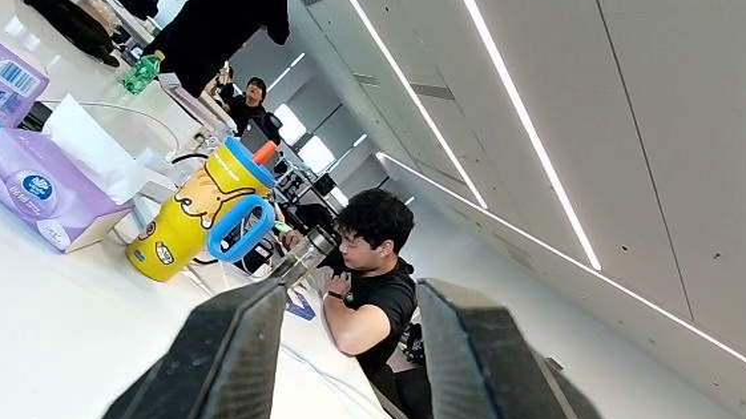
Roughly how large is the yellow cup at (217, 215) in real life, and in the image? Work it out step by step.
True size ≈ 20.3 cm
Opposite edges: (155, 279), (264, 168)
Size in pixels = √((264 − 155)² + (279 − 168)²) = 156 px
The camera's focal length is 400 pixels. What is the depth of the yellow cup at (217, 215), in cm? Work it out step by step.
Distance from the camera = focal length × true size ÷ size in pixels = 400 × 20.3 ÷ 156 = 52.1 cm
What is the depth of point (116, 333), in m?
0.391
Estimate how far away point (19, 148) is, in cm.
38.7
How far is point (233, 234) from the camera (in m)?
0.731
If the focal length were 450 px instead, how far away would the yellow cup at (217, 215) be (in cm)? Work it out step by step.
Distance from the camera = focal length × true size ÷ size in pixels = 450 × 20.3 ÷ 156 = 58.6 cm
